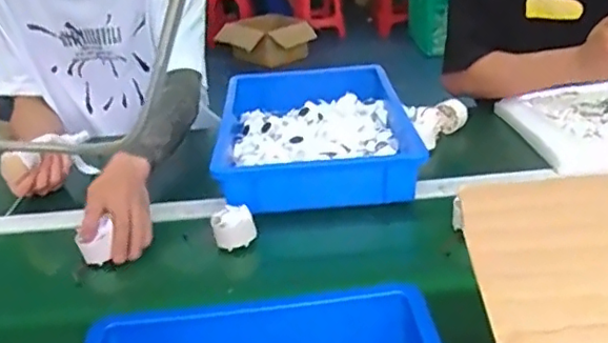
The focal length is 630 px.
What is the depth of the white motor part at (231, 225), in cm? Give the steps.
Endpoints: (211, 228), (256, 228)
Actual span ≈ 5.7 cm
Span in the image = 256 - 211 = 45 px
Distance = focal length × actual span / span in the image = 630 × 5.7 / 45 = 79.8 cm
